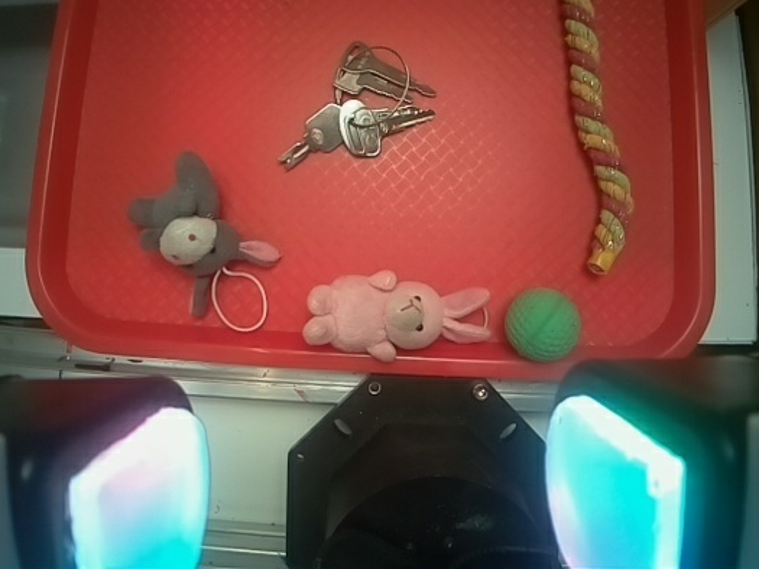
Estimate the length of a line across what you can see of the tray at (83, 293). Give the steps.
Actual size ≈ 42.2 cm
Edge pixels: (44, 114), (704, 145)
Size in the image = √((704 − 44)² + (145 − 114)²) = 661 px
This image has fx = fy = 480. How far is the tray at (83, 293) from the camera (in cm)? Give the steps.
Depth = focal length × actual size ÷ size in the image = 480 × 42.2 ÷ 661 = 30.6 cm
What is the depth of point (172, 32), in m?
0.314
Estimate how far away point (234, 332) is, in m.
0.290
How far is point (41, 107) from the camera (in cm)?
31.8
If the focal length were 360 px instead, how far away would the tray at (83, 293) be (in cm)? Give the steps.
Depth = focal length × actual size ÷ size in the image = 360 × 42.2 ÷ 661 = 23.0 cm
